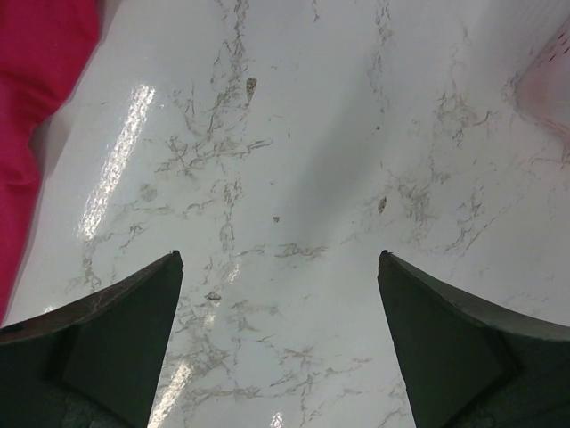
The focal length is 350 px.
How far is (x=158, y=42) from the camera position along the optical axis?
23.0 centimetres

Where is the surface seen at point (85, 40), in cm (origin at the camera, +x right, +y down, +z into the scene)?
(-12.4, -10.9, 21.7)

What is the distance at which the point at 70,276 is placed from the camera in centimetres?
27.1

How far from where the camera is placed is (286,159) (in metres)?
0.25

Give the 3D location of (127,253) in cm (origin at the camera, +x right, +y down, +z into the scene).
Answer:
(-12.0, 3.0, 26.7)

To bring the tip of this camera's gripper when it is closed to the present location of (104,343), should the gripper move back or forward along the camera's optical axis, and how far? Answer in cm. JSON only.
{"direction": "back", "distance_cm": 6.3}

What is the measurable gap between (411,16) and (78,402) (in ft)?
0.88

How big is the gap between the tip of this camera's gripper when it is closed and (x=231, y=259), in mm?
129

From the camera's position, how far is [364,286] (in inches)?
11.08

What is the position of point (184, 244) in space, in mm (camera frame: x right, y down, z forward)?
(-76, 23, 267)

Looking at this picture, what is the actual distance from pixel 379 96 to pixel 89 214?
0.23 meters

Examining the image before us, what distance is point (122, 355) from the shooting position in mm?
96

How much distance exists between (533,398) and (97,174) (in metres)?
0.27

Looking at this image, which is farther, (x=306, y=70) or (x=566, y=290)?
(x=566, y=290)

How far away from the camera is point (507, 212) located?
10.60 inches

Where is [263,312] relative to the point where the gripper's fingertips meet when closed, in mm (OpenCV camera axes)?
(-15, 59, 135)

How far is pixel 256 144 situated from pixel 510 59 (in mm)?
187

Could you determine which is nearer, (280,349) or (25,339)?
(25,339)

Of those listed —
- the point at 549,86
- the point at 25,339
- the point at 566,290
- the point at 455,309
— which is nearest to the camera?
the point at 25,339

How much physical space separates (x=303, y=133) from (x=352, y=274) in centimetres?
11.7

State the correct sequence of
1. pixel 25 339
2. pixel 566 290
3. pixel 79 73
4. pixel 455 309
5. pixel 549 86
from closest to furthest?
pixel 25 339 < pixel 455 309 < pixel 549 86 < pixel 79 73 < pixel 566 290

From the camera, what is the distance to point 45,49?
0.22 metres

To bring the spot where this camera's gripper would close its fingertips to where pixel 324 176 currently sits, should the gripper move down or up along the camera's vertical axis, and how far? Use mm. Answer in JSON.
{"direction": "up", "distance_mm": 48}

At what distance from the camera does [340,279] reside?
279 millimetres

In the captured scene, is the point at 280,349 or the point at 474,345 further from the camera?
the point at 280,349

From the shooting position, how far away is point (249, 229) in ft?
0.87

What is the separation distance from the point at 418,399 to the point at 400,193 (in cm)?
17.7
